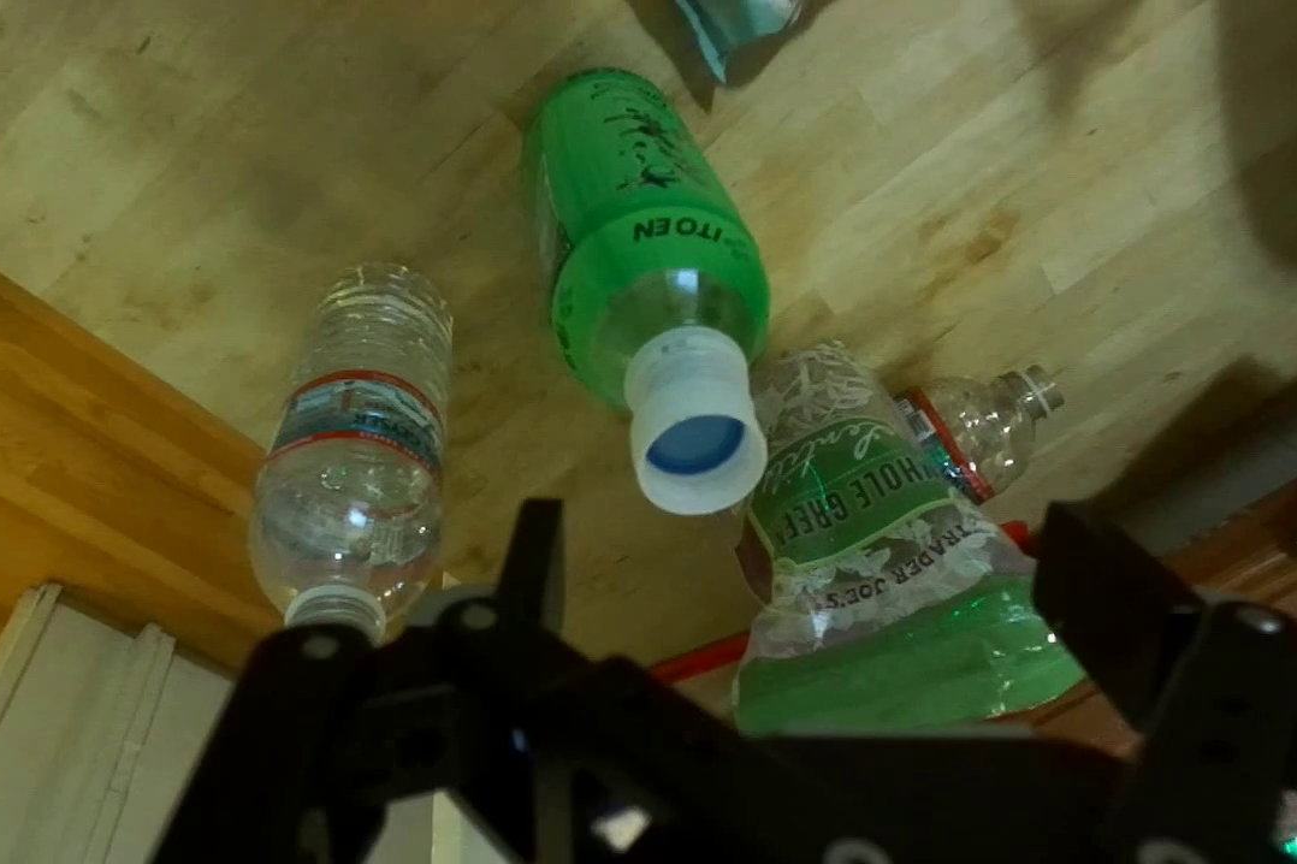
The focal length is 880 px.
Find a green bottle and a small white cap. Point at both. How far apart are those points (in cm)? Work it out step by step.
Green bottle: at (653, 270), depth ≈ 23.1 cm
Small white cap: at (697, 435), depth ≈ 21.7 cm
Offset in the image plane ≈ 4.4 cm
Depth offset = 23.1 - 21.7 = 1.4 cm
Straight-line distance = sqrt(offset in the image plane^2 + depth offset^2) = sqrt(4.4^2 + 1.4^2) = 4.6 cm
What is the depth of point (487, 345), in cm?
42.7
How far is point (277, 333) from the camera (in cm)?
40.6
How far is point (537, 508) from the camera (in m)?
0.150
